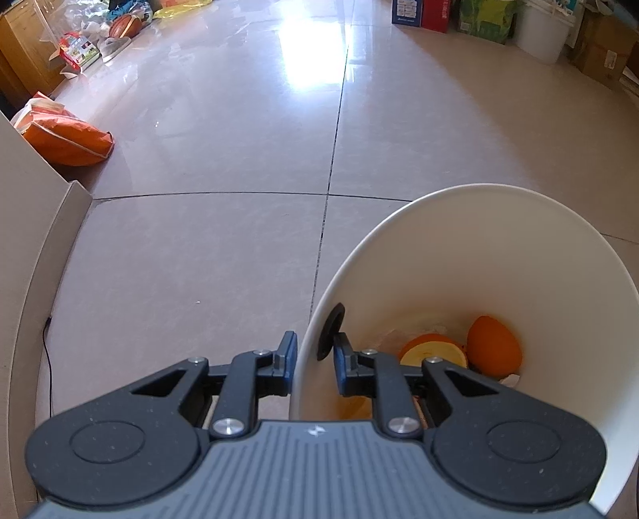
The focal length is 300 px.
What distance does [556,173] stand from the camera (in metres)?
0.44

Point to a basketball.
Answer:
(126, 26)

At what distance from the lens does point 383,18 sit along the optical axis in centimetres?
75.7

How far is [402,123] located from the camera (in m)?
0.53

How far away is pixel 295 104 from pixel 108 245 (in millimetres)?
508

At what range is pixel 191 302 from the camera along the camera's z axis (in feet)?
1.48

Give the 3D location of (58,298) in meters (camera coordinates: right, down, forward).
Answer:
(-0.595, 0.073, 0.502)

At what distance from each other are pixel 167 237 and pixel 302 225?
0.26 meters

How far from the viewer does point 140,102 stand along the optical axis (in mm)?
729

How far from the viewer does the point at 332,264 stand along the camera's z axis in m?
0.44

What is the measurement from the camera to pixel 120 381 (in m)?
0.41

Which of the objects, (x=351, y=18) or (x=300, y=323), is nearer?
(x=300, y=323)

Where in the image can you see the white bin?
[519, 223]

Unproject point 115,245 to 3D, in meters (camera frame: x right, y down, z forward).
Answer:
(-0.413, -0.044, 0.522)

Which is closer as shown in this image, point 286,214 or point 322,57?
point 286,214

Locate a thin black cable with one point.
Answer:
(50, 379)

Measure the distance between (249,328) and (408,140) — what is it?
0.44m

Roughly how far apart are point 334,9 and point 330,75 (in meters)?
0.55

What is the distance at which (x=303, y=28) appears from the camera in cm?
76.3

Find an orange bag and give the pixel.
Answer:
(64,135)
